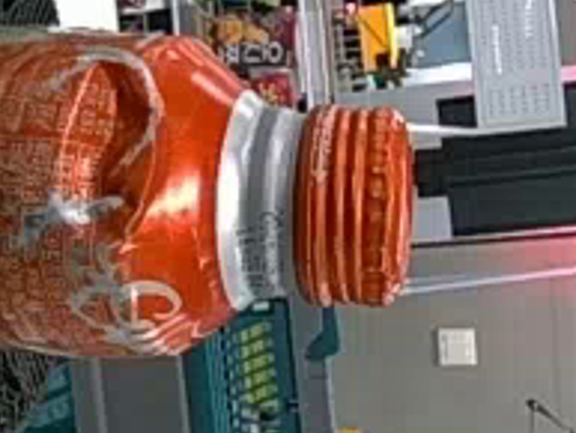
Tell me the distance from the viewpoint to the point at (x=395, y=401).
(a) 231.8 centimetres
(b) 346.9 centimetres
a
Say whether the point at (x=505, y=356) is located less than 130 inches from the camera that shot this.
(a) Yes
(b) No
a
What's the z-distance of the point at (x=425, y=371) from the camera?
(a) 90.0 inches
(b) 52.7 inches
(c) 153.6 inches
a
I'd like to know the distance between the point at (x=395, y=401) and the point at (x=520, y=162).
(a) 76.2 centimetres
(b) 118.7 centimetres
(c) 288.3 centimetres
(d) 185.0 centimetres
b
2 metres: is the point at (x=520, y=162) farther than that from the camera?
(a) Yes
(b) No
b
